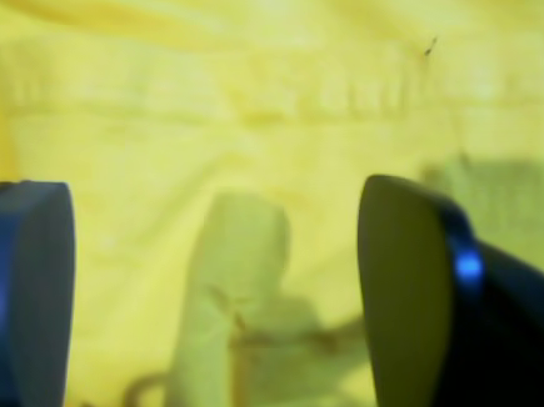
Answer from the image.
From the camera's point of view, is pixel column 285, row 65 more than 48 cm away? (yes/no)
no
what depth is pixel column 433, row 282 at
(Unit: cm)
about 8.8 cm
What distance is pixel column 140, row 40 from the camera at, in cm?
about 22.6 cm
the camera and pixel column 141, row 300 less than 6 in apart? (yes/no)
no
